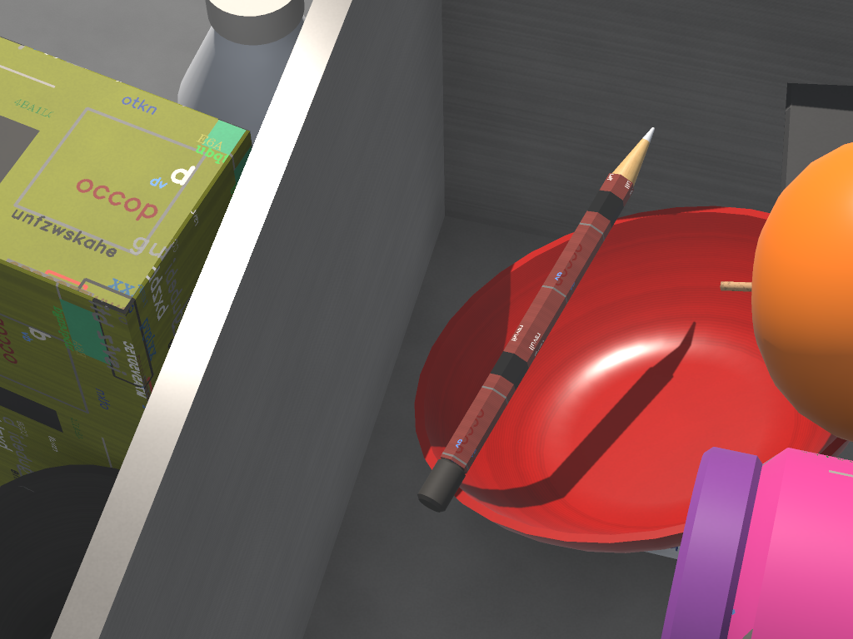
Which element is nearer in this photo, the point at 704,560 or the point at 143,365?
the point at 704,560

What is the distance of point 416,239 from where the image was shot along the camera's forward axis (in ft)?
2.37

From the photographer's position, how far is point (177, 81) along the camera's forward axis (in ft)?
4.11

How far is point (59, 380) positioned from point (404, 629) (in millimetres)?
155

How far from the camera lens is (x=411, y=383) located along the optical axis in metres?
0.73

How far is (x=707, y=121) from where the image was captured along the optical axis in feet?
2.25

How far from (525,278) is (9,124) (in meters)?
0.17

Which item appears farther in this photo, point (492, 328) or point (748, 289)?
point (492, 328)

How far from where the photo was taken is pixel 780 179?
0.70m

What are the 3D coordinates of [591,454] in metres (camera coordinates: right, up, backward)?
(0.050, -0.042, -0.611)

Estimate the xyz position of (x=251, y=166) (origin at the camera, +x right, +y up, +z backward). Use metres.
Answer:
(-0.045, 0.039, -0.514)

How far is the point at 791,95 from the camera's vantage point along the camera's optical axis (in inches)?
24.22

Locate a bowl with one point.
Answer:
[616,384]

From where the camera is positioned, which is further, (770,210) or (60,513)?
(770,210)

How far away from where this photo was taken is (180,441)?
18.56 inches

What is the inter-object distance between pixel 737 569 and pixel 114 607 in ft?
0.47

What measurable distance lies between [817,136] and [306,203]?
16.4 cm

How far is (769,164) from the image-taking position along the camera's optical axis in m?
0.70
